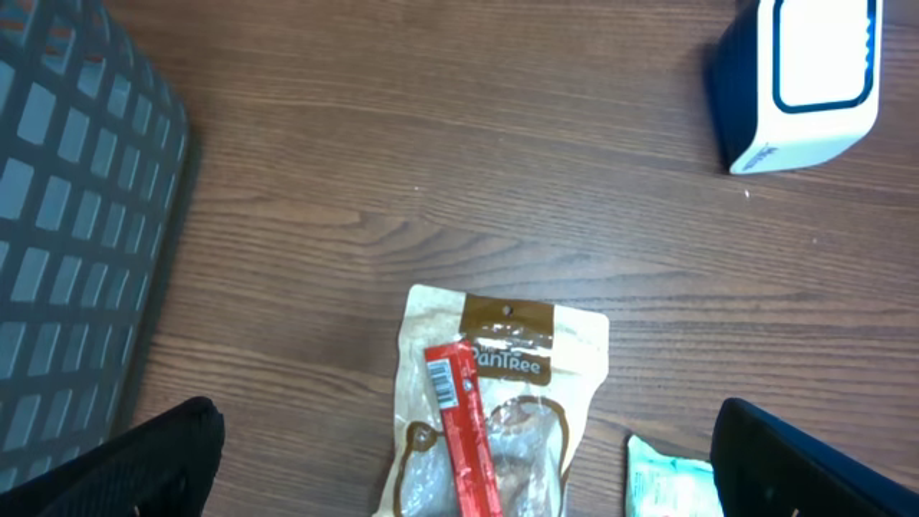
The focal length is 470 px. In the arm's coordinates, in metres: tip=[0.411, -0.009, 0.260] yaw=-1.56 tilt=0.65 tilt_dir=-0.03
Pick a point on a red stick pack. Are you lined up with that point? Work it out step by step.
Red stick pack: at (451, 359)
Going straight down, the gripper lands at: (449, 374)
Error right in the picture ~ 0.001 m
Error up in the picture ~ 0.010 m
Picture right, in the arm's axes = (cos(yaw), sin(yaw)) = (cos(-1.56), sin(-1.56)) = (0.011, -1.000)
Picture up, in the arm's axes = (-sin(yaw), cos(yaw)) = (1.000, 0.011)
Move = error right * picture right + error up * picture up = 0.001 * (0.011, -1.000) + 0.010 * (1.000, 0.011) = (0.010, -0.001) m
Target = tip + move = (0.411, -0.009) + (0.010, -0.001) = (0.421, -0.010) m
Distance to move = sqrt(0.010**2 + (-0.001)**2) = 0.010 m
Lined up (within 0.02 m)? 0.010 < 0.02, so yes
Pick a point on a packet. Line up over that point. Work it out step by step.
Packet: at (540, 342)
Going straight down, the gripper lands at: (449, 374)
Error right in the picture ~ 0.066 m
Error up in the picture ~ 0.022 m
Picture right, in the arm's axes = (cos(yaw), sin(yaw)) = (cos(-1.56), sin(-1.56)) = (0.011, -1.000)
Picture up, in the arm's axes = (-sin(yaw), cos(yaw)) = (1.000, 0.011)
Move = error right * picture right + error up * picture up = 0.066 * (0.011, -1.000) + 0.022 * (1.000, 0.011) = (0.023, -0.066) m
Target = tip + move = (0.411, -0.009) + (0.023, -0.066) = (0.434, -0.075) m
Distance to move = sqrt(0.023**2 + (-0.066)**2) = 0.070 m
Already lined up (within 0.02 m)? 0.070 >= 0.02, so no
